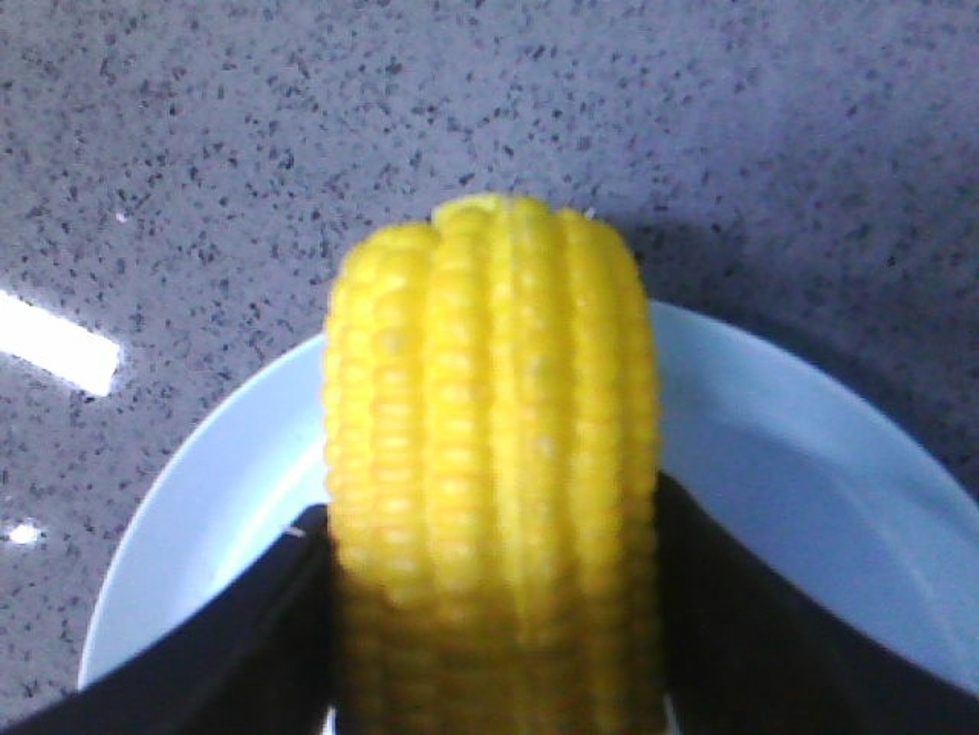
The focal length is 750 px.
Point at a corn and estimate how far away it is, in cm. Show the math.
Location: (491, 389)
Edge pixels: (329, 467), (654, 462)
Span in pixels = √((654 - 329)² + (467 - 462)²) = 325 px
Actual span ≈ 4.4 cm
Distance = focal length · actual span / span in pixels = 750 · 4.4 / 325 = 10.2 cm
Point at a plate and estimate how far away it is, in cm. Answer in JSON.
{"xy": [820, 486], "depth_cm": 13.3}
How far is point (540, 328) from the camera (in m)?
0.096
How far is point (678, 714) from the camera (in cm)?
10.3
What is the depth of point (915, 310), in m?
0.140
